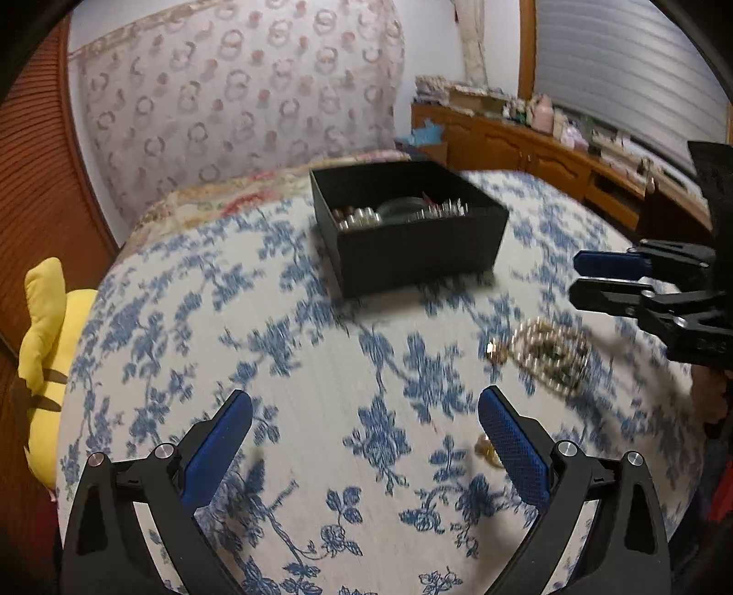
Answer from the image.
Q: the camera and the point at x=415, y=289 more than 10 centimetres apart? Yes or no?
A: Yes
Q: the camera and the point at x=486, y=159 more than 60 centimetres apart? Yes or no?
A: Yes
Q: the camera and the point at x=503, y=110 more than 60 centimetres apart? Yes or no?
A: Yes
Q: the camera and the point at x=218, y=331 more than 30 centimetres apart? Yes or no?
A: No
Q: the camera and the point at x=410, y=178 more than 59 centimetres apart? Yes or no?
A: No
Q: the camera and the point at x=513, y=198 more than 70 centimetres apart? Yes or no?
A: No
